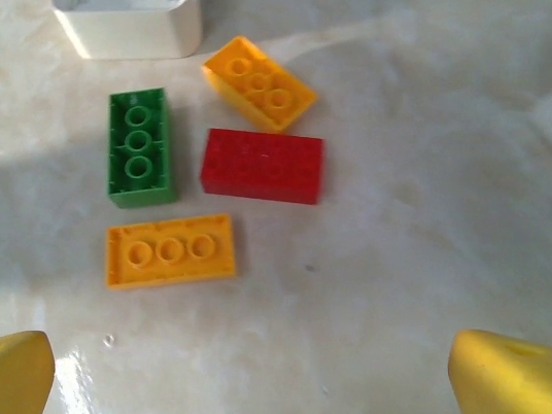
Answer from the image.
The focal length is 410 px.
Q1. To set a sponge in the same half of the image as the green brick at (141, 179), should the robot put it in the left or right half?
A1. left

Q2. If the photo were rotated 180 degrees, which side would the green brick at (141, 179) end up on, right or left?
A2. right

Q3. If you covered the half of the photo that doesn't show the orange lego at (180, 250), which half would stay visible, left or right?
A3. left

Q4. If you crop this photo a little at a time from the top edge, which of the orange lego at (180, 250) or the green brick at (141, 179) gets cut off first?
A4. the green brick

